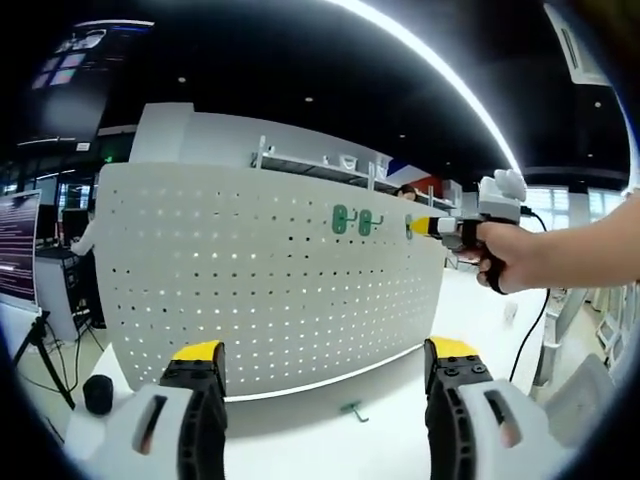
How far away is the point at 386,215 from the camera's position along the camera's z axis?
0.37 m

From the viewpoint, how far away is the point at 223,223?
24.7 centimetres

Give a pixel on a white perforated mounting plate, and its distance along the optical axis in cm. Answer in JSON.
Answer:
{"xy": [250, 290], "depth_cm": 27.3}

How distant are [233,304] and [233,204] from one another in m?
0.13

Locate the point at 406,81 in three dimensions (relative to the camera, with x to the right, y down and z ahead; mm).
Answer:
(961, -1872, 1763)

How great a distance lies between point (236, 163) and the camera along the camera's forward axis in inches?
97.15

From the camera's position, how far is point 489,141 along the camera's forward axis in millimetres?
2511

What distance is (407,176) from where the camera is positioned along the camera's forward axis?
4.05 m

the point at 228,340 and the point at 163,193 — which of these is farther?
the point at 228,340

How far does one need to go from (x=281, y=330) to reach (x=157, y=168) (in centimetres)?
29.0

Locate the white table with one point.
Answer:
(300,440)

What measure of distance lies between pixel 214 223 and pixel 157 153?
8.525ft

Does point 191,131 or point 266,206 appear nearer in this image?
point 266,206

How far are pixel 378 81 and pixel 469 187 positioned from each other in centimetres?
420.0

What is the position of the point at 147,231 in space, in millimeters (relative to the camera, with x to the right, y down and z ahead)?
(-221, -16, 199)

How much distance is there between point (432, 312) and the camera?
0.50 meters

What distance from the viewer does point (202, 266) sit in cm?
23.9

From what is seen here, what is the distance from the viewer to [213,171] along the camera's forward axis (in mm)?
233

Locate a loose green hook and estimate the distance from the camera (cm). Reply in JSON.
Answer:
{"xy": [351, 409], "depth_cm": 28.1}

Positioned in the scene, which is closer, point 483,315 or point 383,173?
point 483,315
